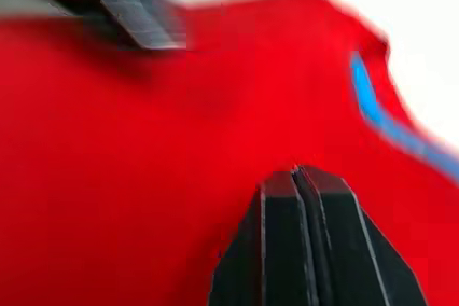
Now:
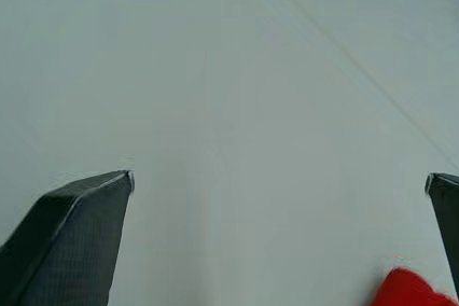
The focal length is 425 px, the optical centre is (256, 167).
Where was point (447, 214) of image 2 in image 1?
on the gripper
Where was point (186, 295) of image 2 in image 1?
out of view
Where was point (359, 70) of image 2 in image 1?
out of view
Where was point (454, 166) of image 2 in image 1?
out of view
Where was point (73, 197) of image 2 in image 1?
on the gripper
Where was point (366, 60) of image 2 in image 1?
out of view
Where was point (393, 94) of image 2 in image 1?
out of view
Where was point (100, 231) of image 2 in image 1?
on the gripper
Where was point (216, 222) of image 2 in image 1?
out of view
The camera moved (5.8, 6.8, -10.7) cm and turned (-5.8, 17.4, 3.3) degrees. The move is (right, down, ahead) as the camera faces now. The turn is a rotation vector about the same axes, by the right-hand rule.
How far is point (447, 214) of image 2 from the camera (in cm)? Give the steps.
In image 1: it moves with the camera, so can't triangulate
Depth: about 9.3 cm
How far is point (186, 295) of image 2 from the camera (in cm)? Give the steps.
In image 1: out of view, so can't triangulate
Depth: about 15.3 cm
